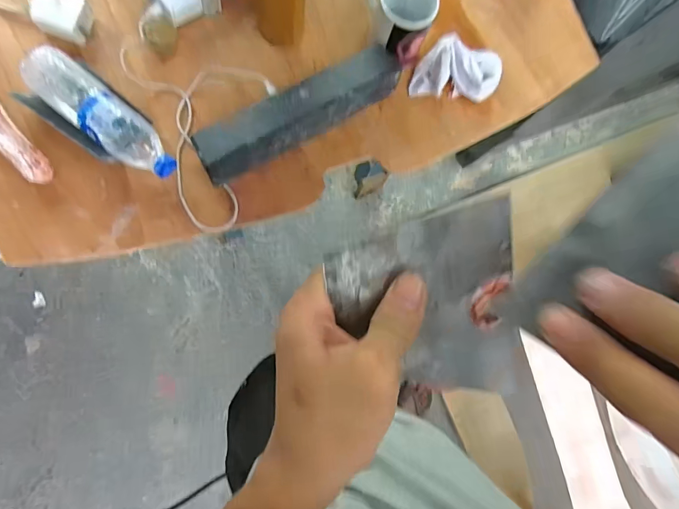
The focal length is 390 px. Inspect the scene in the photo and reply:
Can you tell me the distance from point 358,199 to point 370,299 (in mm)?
1172

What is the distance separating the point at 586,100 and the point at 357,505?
1481 millimetres

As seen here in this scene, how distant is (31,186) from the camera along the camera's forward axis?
506 millimetres

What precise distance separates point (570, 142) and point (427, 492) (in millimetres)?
1508

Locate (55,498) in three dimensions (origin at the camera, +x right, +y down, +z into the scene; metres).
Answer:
(-0.840, 0.722, 1.105)

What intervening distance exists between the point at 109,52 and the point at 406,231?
1.945ft

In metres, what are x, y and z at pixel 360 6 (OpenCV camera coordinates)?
(0.032, -0.385, 0.641)

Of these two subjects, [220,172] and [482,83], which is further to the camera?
[482,83]

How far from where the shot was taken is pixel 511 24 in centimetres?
68.1

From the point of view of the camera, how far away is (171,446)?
45.30 inches

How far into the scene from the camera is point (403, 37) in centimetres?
56.5

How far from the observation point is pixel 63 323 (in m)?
1.165

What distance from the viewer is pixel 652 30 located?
104.4cm

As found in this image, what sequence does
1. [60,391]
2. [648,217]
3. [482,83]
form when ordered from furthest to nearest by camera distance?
[60,391]
[482,83]
[648,217]

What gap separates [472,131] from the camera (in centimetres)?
64.4

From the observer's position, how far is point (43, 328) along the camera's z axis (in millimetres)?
1150

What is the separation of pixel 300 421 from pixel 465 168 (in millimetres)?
1358

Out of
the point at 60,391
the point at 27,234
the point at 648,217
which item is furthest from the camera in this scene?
the point at 60,391

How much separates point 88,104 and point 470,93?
1.745 ft

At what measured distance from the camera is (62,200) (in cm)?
51.9

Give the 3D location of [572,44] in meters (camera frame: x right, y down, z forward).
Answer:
(0.390, -0.350, 0.684)

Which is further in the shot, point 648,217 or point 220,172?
point 220,172

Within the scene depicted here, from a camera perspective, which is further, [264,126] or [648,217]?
[264,126]
